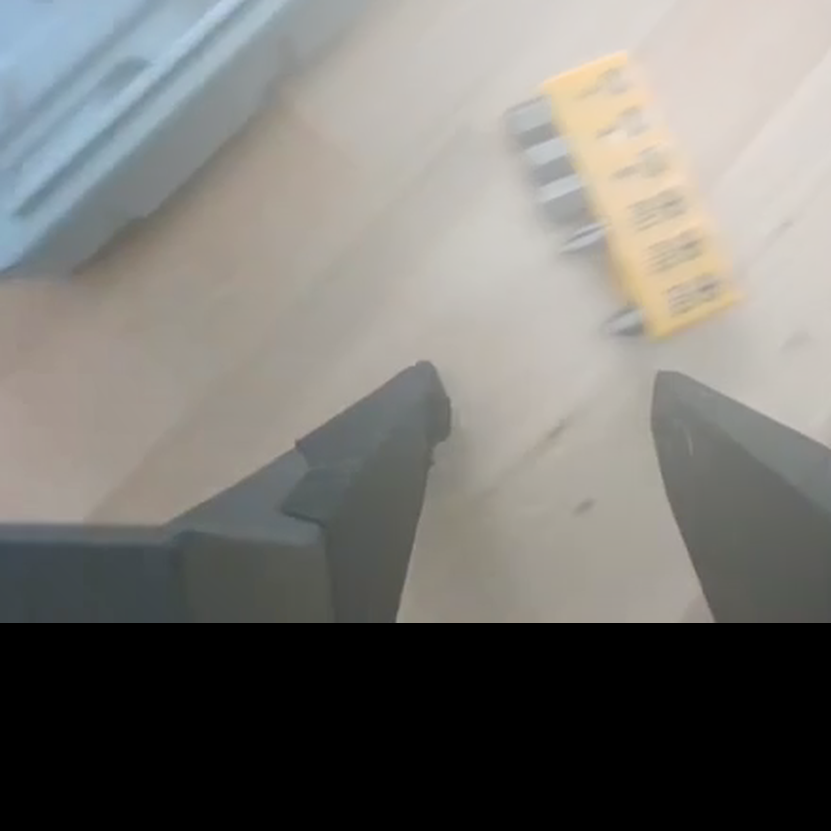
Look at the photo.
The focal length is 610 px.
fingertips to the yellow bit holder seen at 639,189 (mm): 40
